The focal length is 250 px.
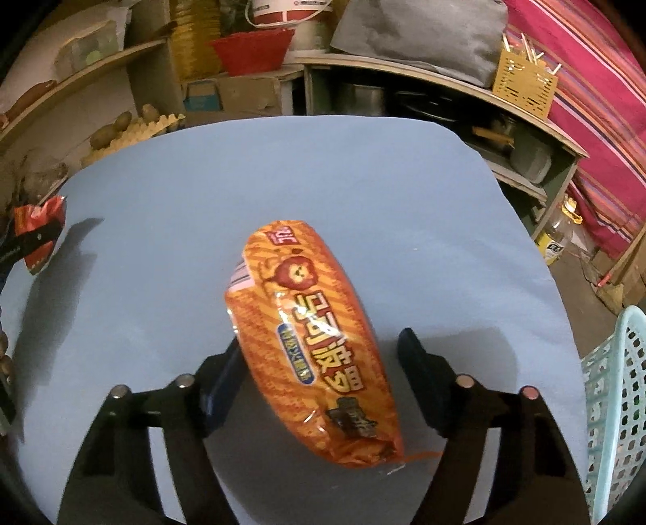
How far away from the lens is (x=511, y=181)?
0.505 meters

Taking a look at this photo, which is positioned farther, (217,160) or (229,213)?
(217,160)

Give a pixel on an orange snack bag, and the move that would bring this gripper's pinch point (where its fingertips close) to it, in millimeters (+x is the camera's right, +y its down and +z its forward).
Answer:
(315,339), offset (-5, -4, -24)

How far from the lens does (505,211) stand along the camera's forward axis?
18.8 centimetres

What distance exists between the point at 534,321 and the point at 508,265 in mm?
48

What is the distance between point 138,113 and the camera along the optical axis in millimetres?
559

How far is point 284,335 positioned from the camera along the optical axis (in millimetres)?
104

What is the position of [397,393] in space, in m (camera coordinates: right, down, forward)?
(0.035, 0.062, 0.105)

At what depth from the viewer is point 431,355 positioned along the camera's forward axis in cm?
8.8

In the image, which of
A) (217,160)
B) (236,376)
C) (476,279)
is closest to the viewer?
(236,376)

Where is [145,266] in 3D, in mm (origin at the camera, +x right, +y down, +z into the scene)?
(-131, 1, 149)

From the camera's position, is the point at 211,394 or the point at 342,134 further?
the point at 342,134

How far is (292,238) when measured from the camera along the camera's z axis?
13.8 centimetres

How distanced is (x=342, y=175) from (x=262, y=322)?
0.495 ft

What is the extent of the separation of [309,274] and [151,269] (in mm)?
119

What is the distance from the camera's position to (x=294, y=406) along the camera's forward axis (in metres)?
0.089

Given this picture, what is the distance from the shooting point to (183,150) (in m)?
0.249

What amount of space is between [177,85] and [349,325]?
2.530 ft

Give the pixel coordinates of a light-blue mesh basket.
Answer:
(618, 404)
